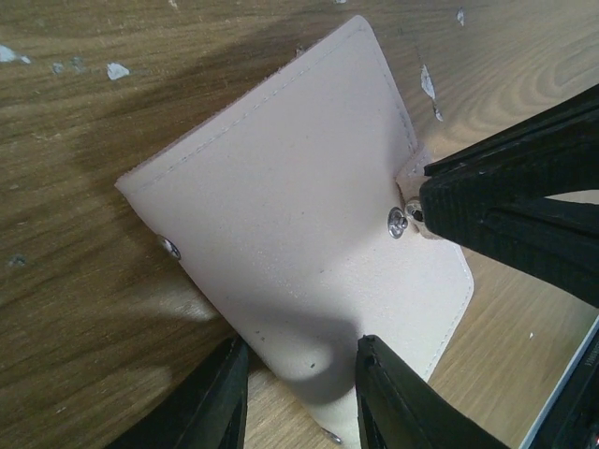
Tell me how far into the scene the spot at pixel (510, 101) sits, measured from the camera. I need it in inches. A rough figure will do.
7 inches
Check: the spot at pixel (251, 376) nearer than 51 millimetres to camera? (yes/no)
No
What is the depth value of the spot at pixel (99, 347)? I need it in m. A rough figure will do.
0.08 metres
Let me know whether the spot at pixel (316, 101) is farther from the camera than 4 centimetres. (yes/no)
Yes
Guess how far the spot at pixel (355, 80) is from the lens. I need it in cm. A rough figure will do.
9 centimetres
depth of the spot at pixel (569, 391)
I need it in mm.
255 millimetres
